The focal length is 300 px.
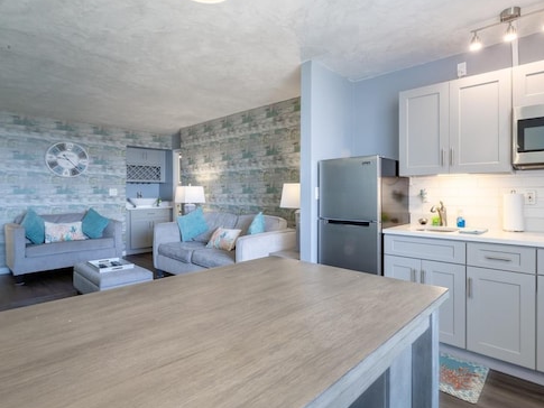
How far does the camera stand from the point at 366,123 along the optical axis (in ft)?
10.6

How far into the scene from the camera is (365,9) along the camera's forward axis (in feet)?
6.53

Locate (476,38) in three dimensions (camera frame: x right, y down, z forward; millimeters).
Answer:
(1608, -1301, 2176)

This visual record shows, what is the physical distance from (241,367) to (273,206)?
3853 millimetres

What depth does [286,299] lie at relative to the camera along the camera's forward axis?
1052 millimetres

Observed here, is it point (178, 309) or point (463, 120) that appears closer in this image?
point (178, 309)

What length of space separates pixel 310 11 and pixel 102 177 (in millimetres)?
5395

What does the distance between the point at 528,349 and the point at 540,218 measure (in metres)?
1.00

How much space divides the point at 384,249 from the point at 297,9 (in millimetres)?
1942

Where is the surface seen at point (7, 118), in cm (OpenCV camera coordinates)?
(-408, -135, 519)

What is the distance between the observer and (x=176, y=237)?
15.3 feet

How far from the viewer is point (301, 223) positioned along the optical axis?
9.73 ft

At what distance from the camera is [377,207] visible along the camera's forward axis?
245 cm

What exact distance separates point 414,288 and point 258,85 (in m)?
3.13

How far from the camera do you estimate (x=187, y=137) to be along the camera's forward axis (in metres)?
6.37

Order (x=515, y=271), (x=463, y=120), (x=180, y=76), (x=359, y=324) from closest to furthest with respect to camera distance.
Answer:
(x=359, y=324), (x=515, y=271), (x=463, y=120), (x=180, y=76)

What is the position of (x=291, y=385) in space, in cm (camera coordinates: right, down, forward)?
(4, 34, 59)

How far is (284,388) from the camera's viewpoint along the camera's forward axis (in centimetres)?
58

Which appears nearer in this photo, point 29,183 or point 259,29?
point 259,29

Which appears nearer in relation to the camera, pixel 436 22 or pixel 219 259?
pixel 436 22

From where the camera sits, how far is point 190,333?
2.72 ft

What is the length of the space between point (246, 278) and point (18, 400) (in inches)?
32.2

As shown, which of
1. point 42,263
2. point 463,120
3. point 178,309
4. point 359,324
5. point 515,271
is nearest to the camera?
point 359,324
